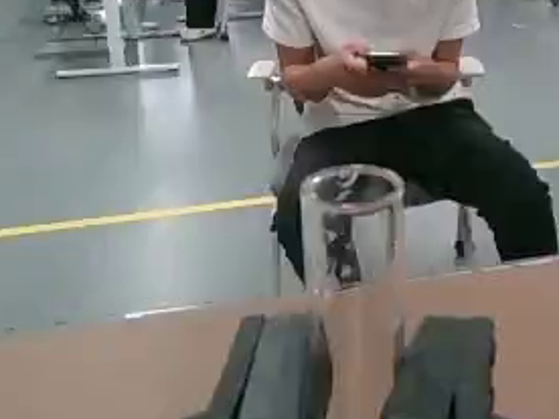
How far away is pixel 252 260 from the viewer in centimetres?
239.5

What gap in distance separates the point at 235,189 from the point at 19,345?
7.393 feet

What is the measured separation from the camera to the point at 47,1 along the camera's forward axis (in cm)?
683.6

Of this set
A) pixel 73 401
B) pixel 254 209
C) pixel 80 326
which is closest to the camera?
pixel 73 401

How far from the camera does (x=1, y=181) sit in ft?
10.220

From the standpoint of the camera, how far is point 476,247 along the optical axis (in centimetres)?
231.7

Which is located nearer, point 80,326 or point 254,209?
point 80,326

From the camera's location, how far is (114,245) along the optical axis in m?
2.550

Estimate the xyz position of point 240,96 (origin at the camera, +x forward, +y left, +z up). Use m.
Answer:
(3.964, 0.189, 0.571)

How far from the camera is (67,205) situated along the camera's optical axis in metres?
2.853

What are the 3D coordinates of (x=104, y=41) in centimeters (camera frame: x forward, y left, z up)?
(521.4, 111.4, 109.6)

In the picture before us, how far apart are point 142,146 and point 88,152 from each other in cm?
21.2

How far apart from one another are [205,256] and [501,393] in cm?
193.4

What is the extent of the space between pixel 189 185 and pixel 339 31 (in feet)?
5.483

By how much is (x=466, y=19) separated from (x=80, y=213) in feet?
5.782

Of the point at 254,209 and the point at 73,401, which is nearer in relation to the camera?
the point at 73,401

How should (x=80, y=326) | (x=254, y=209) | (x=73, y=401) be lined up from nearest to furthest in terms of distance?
(x=73, y=401), (x=80, y=326), (x=254, y=209)

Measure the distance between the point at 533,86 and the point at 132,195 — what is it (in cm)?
210.5

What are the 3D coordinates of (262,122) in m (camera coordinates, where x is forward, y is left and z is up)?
(3.576, 0.070, 0.397)

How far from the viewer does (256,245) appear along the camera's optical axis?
247.6 centimetres

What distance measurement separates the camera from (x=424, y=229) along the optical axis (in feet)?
8.030

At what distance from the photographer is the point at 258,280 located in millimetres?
2293
